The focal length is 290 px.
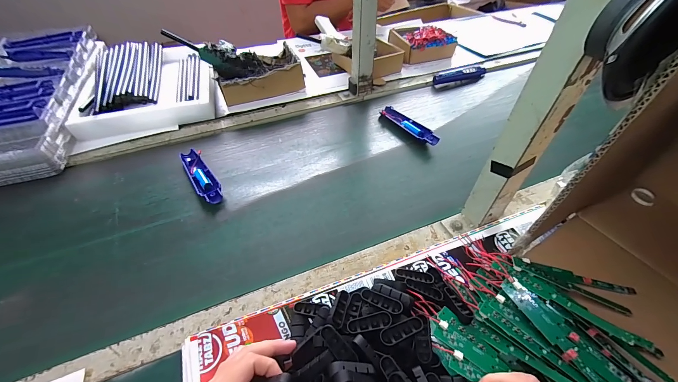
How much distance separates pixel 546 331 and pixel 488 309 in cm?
5.8

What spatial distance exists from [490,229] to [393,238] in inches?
5.90

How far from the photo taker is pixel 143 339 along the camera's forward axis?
1.153 ft

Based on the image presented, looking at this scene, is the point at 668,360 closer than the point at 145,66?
Yes

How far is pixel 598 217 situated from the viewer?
51.7 cm

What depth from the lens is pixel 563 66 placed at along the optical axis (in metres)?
0.27

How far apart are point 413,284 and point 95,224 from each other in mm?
526

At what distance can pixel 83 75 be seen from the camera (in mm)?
748

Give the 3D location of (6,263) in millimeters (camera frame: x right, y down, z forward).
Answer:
(-509, 110, 436)

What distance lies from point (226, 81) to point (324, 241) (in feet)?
1.54

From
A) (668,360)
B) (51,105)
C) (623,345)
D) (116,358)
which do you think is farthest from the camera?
(51,105)

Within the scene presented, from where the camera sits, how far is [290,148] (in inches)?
24.23

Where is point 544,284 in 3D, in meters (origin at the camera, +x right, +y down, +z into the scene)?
(0.249, 0.114, 0.346)

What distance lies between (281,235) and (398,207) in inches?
7.94

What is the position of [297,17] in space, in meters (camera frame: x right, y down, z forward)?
(-0.147, -0.609, 1.003)

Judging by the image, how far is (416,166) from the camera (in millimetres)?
581

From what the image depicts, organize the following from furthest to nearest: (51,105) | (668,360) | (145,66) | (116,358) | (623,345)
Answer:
1. (145,66)
2. (51,105)
3. (668,360)
4. (116,358)
5. (623,345)

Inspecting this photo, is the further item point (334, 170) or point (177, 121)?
point (177, 121)

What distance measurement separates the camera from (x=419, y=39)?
2.812ft

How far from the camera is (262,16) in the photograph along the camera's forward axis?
2.23 meters

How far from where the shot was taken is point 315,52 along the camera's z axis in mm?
938

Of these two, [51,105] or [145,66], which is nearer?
[51,105]

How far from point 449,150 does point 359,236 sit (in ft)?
1.01
